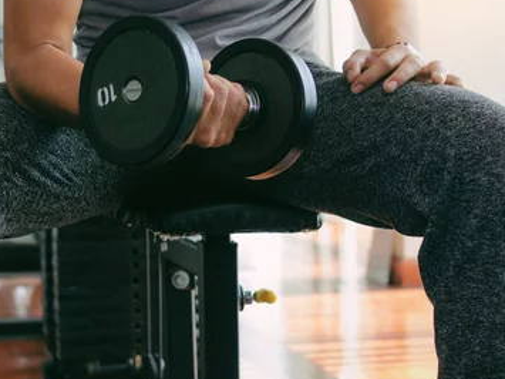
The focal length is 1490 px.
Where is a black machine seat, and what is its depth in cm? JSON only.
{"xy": [218, 215], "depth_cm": 177.7}
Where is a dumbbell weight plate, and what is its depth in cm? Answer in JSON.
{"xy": [141, 91], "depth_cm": 165.0}
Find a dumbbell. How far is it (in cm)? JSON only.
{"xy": [171, 99], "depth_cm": 160.4}
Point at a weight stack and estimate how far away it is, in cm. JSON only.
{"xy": [94, 299], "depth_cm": 272.2}
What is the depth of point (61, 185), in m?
1.818
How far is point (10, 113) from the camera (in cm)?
182.4
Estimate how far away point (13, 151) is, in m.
1.774
